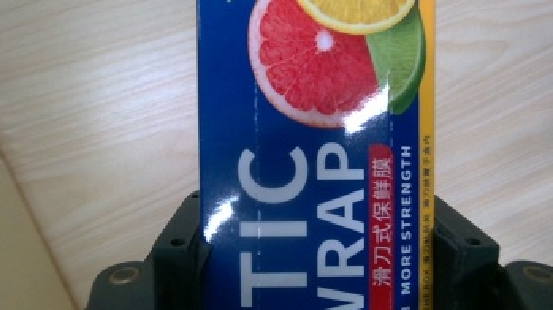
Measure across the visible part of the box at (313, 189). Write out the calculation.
Real size ≈ 5.3 cm
Edges: (200, 189), (431, 189)
Apparent size = 431 − 200 = 231 px
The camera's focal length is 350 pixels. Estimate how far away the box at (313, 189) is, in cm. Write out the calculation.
Distance from the camera = focal length × real size / apparent size = 350 × 5.3 / 231 = 8.0 cm
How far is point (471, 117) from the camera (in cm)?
26.1
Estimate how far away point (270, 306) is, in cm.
7.8
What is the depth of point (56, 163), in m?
0.213
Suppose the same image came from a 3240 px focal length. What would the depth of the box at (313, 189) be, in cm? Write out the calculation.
Distance from the camera = focal length × real size / apparent size = 3240 × 5.3 / 231 = 74.3 cm
